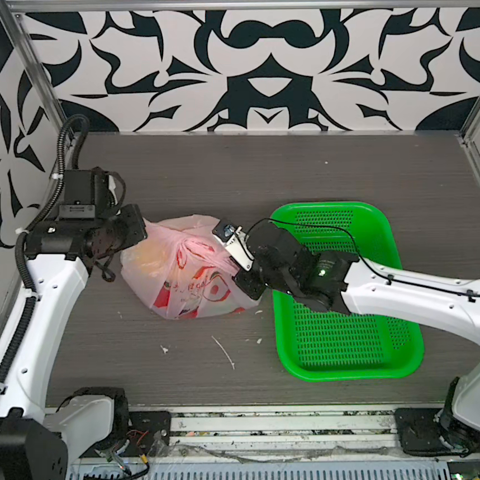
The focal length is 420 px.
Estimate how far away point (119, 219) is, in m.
0.700
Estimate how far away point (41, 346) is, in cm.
43.9
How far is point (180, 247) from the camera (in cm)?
78.4
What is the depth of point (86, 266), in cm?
53.4
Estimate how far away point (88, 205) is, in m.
0.592
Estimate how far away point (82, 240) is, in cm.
52.8
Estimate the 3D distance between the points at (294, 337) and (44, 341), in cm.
54.1
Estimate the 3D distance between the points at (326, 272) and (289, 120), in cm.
73.7
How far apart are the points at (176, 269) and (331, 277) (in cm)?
33.2
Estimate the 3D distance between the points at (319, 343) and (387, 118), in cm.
70.9
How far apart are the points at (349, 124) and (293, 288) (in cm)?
78.0
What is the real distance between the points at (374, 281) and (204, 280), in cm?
38.0
